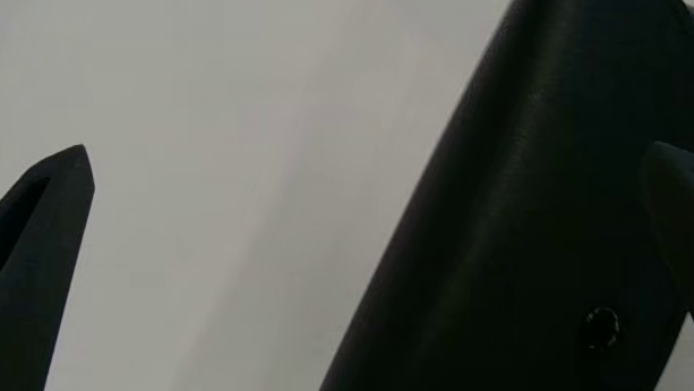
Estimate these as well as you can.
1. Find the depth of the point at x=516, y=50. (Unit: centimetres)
16.8
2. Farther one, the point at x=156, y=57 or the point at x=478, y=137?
point at x=156, y=57
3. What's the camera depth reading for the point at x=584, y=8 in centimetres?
16.5
